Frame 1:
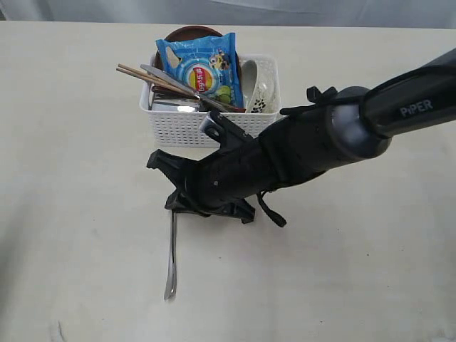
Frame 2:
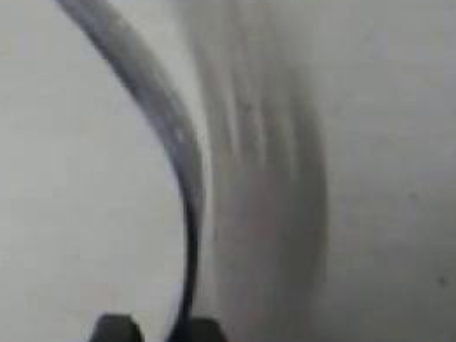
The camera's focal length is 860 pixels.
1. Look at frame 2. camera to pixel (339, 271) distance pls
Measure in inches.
4.7 inches
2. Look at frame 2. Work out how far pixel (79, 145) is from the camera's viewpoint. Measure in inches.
5.7 inches
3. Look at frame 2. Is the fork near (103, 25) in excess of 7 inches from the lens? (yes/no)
No
